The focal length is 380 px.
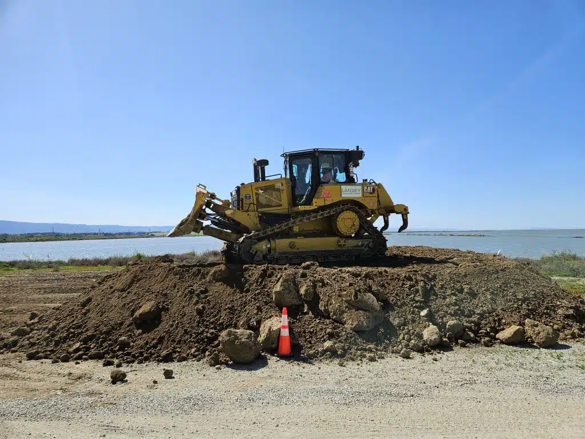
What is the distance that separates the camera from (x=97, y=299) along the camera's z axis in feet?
28.4

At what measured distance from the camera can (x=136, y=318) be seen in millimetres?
7258

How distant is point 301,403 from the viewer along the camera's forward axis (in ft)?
15.0

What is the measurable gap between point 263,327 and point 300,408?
2.36 m

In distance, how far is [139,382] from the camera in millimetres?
5320

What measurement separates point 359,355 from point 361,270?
266 centimetres

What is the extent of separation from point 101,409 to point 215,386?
4.52 ft

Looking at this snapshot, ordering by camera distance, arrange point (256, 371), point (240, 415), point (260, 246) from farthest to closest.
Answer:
point (260, 246), point (256, 371), point (240, 415)

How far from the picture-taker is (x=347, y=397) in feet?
15.5

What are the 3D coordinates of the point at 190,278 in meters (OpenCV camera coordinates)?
(-2.28, 1.31, 8.44)

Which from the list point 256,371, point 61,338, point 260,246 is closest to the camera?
point 256,371

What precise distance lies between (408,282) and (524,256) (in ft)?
84.6

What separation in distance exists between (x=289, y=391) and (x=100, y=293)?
6.07 m

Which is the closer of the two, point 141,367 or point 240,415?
point 240,415

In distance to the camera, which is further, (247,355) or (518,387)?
(247,355)

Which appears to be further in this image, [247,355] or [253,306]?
[253,306]

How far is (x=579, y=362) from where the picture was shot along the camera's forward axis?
5.94m

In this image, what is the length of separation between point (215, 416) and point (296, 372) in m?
1.62

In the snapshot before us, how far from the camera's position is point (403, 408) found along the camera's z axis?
172 inches

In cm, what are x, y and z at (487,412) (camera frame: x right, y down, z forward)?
(221, 219, 429)

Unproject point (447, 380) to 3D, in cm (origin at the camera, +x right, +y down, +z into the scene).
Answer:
(213, 222, 521)

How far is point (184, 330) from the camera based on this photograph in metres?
6.87

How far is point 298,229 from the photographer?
444 inches
